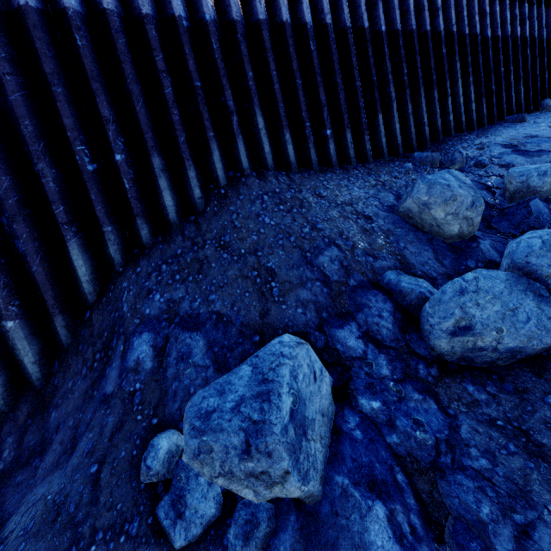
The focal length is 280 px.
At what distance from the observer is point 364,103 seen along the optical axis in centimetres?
623

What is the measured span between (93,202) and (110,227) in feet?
1.37

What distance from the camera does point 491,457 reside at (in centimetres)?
224

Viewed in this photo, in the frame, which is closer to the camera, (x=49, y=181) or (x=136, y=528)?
(x=136, y=528)

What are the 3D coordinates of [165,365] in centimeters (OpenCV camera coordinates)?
(-130, 106, 326)

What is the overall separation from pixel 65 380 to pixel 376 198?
226 inches

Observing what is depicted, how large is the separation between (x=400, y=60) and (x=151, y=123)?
588 cm

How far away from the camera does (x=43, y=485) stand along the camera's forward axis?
299 centimetres

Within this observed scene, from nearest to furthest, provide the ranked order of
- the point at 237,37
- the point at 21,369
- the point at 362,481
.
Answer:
the point at 362,481, the point at 21,369, the point at 237,37

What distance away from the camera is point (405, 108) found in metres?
6.62

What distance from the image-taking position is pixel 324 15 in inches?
217

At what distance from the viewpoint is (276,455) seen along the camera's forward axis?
1813mm

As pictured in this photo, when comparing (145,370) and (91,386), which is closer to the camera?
(145,370)

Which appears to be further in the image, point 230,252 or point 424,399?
point 230,252

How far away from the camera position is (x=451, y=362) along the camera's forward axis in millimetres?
2986

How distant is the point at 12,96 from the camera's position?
3.67 metres

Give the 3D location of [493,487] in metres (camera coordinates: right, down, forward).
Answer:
(1.63, 1.59, 2.06)

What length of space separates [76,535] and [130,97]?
5337 millimetres

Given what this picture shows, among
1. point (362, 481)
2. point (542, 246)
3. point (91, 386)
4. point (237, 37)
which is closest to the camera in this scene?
point (362, 481)

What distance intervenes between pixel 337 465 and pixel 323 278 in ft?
7.09

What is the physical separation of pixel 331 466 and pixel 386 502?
1.41 ft

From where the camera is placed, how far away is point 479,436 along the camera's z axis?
2383 millimetres

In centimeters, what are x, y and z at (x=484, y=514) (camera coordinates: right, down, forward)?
(146, 167, 193)
